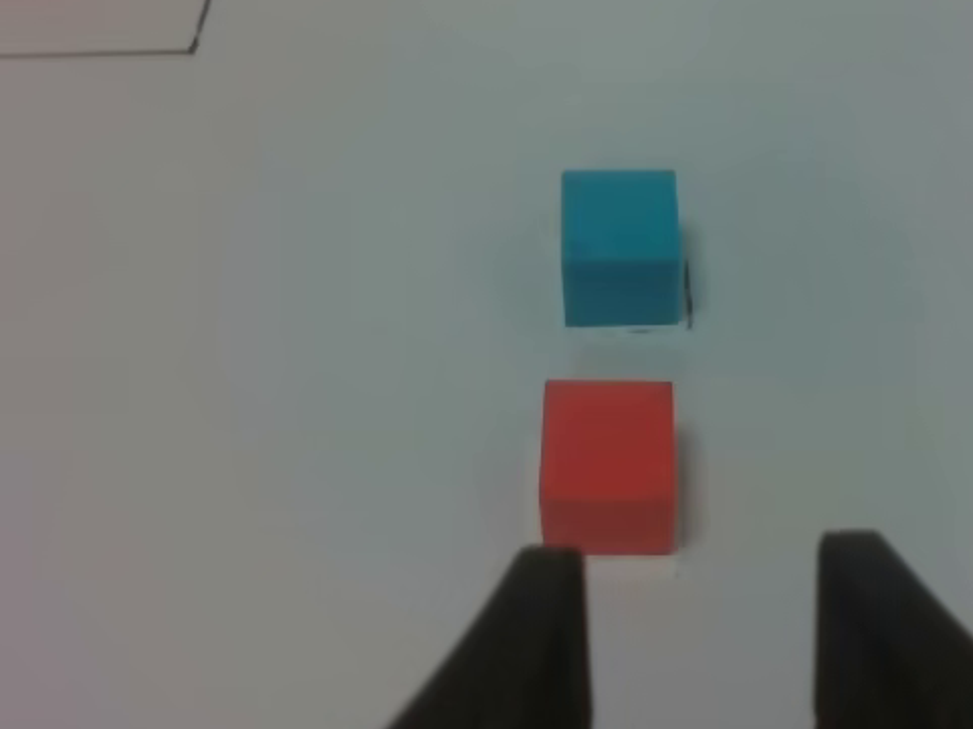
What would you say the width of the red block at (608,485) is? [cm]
Approximately 3.9 centimetres.
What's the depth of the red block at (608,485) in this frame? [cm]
Approximately 35.9 centimetres.
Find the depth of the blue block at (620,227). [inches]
Approximately 16.5 inches.
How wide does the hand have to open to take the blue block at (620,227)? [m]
Approximately 0.040 metres.
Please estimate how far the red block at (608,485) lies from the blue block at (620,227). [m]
Approximately 0.099 metres.
